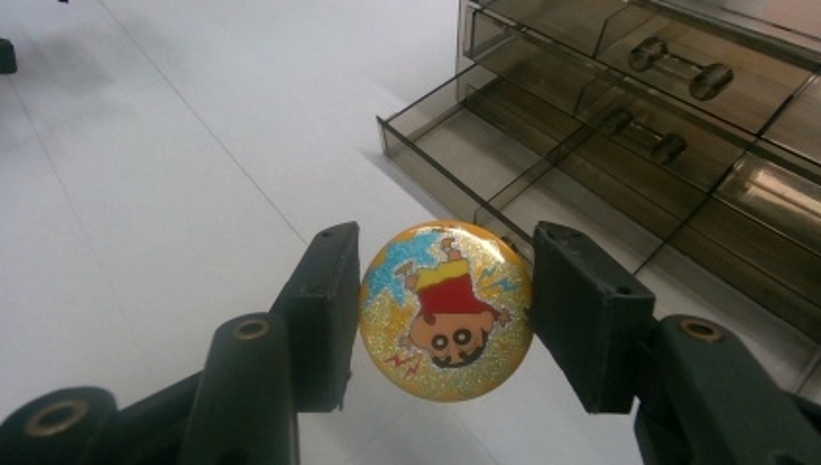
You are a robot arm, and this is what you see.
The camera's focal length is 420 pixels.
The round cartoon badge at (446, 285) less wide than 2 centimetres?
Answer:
No.
